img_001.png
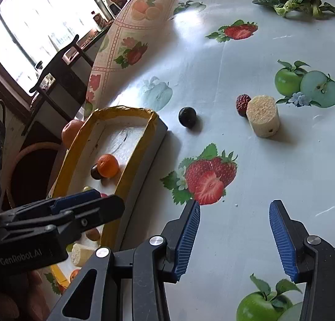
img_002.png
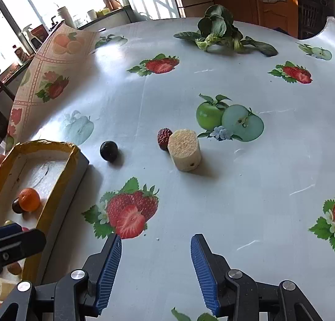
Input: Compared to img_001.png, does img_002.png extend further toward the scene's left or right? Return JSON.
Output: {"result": "right"}
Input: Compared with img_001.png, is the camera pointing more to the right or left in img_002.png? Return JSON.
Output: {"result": "right"}
